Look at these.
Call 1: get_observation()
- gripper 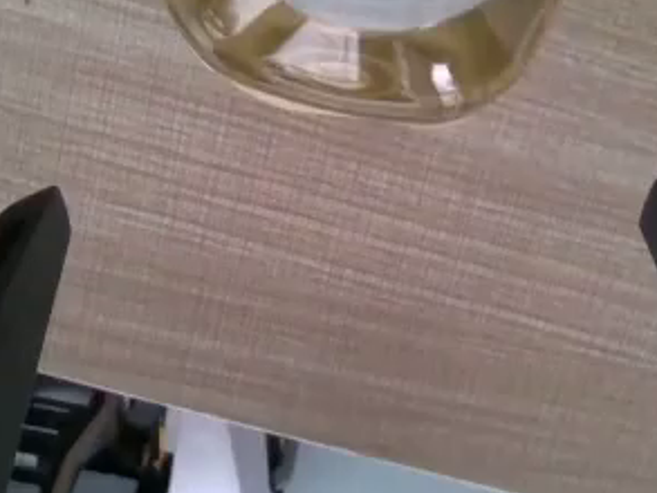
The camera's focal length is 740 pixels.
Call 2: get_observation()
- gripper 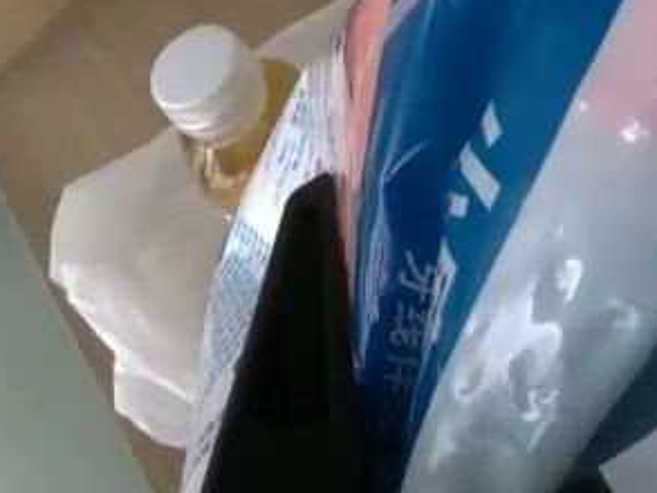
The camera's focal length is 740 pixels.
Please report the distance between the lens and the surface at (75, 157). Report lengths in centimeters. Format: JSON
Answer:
{"answer_cm": 51.8}
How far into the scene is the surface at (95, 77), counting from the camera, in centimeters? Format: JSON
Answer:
{"answer_cm": 55.2}
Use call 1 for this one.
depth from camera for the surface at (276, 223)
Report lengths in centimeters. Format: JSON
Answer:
{"answer_cm": 25.9}
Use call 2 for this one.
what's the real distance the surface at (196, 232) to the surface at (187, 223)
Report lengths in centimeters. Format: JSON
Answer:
{"answer_cm": 0.8}
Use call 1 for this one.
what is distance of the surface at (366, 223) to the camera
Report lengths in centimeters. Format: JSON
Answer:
{"answer_cm": 26.2}
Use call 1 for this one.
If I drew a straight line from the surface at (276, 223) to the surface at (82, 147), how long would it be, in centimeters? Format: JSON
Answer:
{"answer_cm": 7.2}
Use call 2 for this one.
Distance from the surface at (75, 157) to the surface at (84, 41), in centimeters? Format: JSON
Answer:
{"answer_cm": 11.9}
